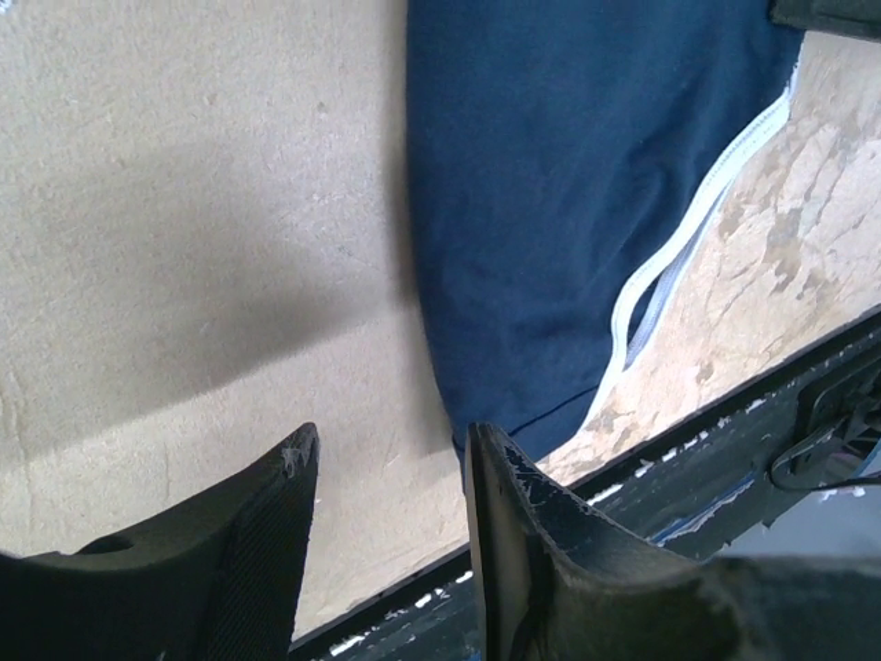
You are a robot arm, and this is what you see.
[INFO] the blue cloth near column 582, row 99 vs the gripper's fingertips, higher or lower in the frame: Higher.
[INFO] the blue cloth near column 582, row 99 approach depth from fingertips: 9 centimeters.
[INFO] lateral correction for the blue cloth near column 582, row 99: Right.
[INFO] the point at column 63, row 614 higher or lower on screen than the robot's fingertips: Lower.
